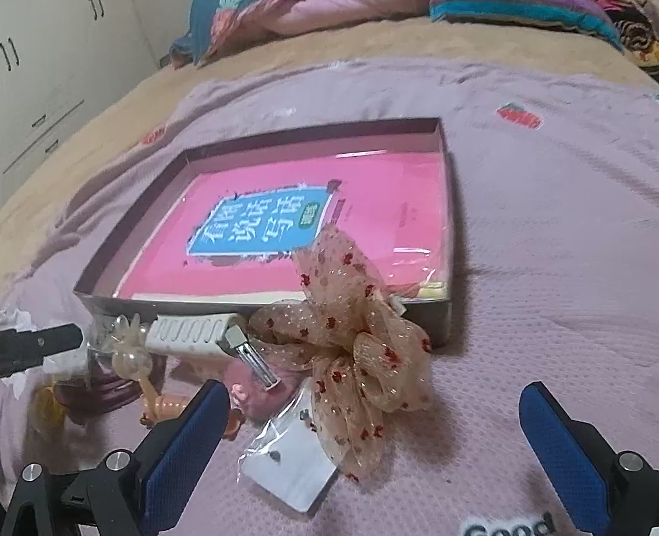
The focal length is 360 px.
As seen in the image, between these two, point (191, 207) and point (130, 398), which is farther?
point (191, 207)

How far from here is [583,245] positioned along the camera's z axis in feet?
0.687

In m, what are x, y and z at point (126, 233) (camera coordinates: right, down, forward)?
(-0.209, -0.037, 0.323)

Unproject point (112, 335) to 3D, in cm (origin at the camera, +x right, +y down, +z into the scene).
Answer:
(-16.4, 4.7, 22.8)

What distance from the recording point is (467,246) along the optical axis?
0.238 meters

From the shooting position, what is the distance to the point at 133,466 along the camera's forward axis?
2.63 inches

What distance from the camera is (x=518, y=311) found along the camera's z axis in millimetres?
193

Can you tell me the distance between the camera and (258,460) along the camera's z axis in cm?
15.9

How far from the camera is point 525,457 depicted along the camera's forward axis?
13.6 cm

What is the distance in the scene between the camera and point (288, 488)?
5.94 inches

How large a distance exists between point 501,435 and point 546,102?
428 millimetres

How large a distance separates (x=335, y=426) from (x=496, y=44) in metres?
0.856

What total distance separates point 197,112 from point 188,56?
3.471 feet

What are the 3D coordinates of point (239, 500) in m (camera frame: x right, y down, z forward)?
(-0.052, 0.121, 0.157)

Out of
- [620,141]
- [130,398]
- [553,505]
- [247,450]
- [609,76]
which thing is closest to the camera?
[553,505]

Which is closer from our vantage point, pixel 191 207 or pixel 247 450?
pixel 247 450

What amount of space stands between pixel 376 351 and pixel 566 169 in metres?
0.271

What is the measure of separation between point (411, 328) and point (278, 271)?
0.149 metres

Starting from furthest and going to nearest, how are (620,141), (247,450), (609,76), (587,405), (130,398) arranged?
(609,76) → (620,141) → (130,398) → (247,450) → (587,405)

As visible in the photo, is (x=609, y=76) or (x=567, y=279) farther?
(x=609, y=76)

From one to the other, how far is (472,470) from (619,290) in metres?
0.152

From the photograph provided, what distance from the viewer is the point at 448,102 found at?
40.4 centimetres

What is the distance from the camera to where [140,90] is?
4.110 feet
